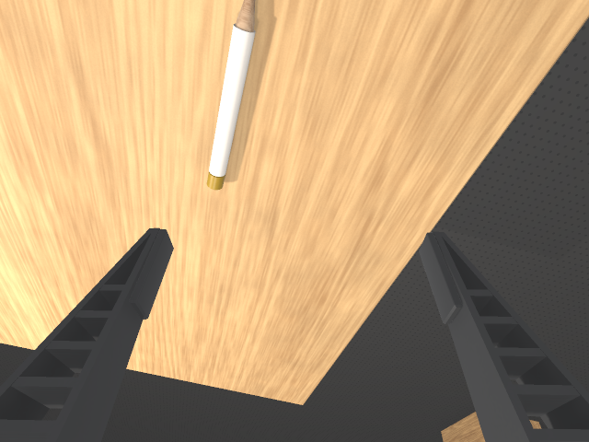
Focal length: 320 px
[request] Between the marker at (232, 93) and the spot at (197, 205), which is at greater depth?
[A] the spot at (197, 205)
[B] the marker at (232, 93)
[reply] A
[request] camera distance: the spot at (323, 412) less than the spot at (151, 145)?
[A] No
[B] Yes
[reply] A
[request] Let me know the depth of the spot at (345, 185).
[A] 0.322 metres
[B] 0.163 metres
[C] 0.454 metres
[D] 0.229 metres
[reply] D
